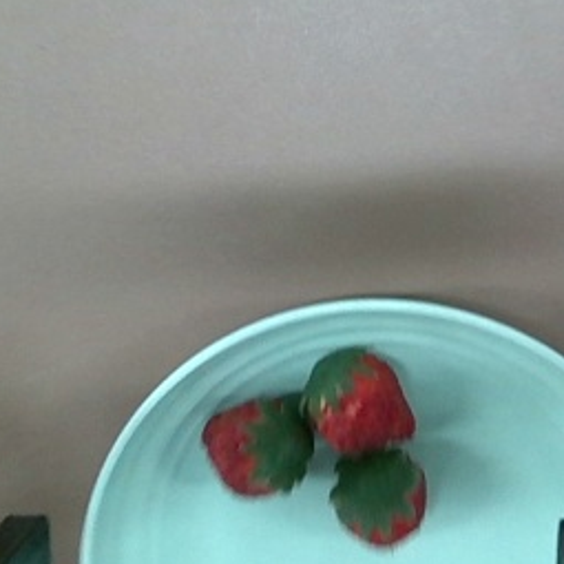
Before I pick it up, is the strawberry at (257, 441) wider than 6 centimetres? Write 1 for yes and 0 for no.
0
